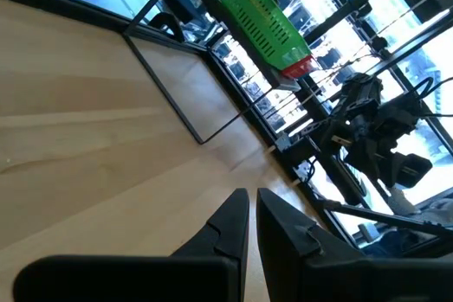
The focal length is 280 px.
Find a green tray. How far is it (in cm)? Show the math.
Pixel: (275, 36)
Edge pixels: (249, 37), (282, 12)
Size in the image = √((282 - 249)² + (37 - 12)²) = 41 px
Actual size ≈ 5.4 cm
Depth = focal length · actual size / size in the image = 280 · 5.4 / 41 = 36.9 cm
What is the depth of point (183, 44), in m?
0.644
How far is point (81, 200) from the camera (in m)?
0.225
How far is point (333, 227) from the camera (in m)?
0.731
